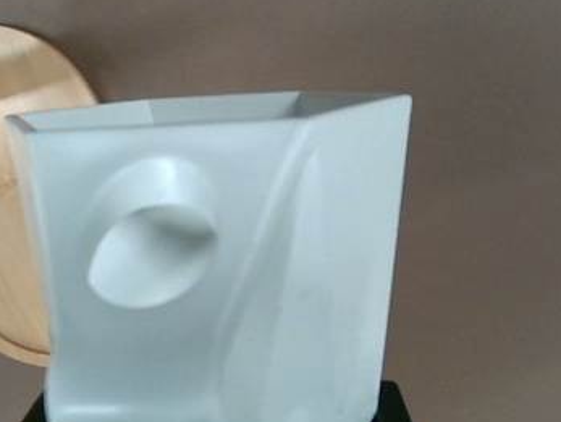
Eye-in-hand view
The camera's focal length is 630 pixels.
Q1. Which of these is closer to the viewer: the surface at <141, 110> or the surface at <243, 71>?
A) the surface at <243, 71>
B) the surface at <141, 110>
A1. B)

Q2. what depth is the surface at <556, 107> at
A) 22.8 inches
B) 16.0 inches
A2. B)

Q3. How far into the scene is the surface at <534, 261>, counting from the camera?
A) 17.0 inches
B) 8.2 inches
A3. A)

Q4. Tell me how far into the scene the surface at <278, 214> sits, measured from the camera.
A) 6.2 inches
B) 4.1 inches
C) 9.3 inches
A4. B)

